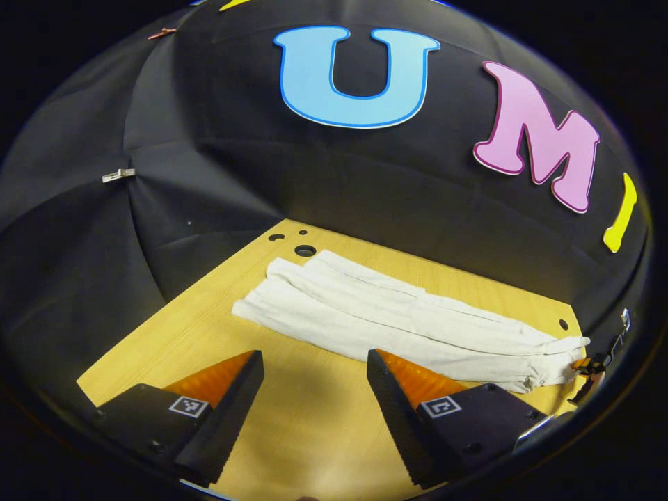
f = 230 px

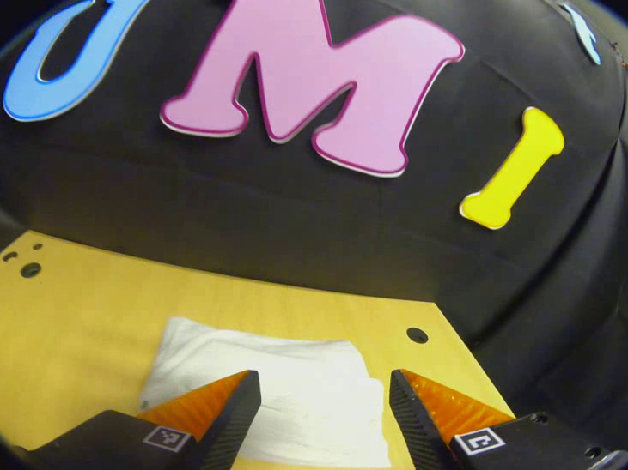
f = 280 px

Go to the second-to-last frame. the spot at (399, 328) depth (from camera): 35.1 cm
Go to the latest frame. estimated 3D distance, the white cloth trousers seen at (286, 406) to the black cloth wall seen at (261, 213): 32.2 cm
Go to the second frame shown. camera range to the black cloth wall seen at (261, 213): 42.4 cm
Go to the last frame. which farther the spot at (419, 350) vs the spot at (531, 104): The spot at (419, 350)
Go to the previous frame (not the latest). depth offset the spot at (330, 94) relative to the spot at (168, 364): 9.3 cm
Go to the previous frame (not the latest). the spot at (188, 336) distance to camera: 28.4 cm
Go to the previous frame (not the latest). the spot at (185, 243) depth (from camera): 57.7 cm
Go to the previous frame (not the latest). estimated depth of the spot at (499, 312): 40.0 cm
